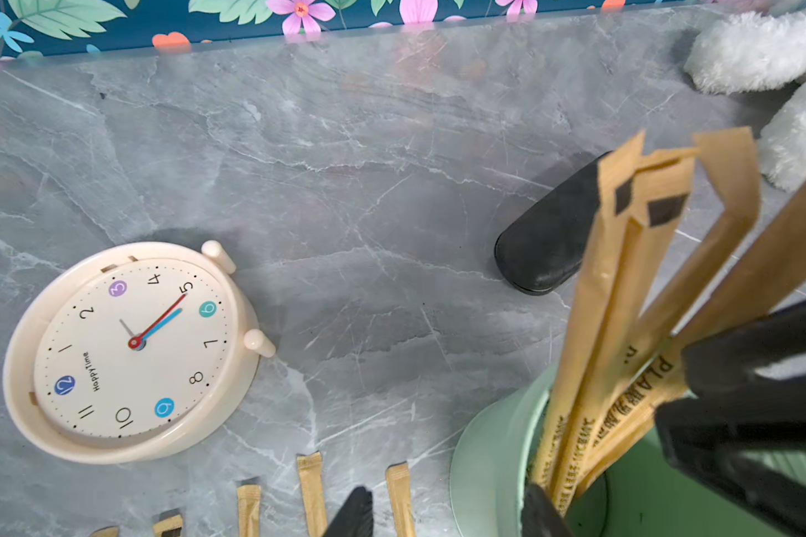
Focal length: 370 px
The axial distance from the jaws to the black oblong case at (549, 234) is 205 millimetres.
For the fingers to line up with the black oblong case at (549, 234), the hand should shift 72 millimetres to the right.
